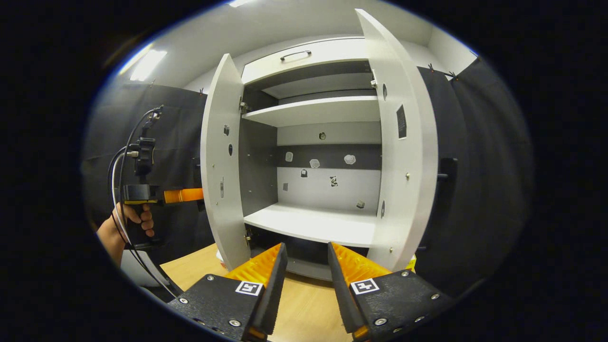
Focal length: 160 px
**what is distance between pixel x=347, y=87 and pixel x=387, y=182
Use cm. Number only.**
49.5

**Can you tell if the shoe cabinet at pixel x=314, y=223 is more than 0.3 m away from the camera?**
yep

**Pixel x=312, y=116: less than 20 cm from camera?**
nope

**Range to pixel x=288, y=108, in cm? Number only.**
41.5

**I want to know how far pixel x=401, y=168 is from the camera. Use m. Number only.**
0.147

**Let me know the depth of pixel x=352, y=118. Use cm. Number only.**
49.2

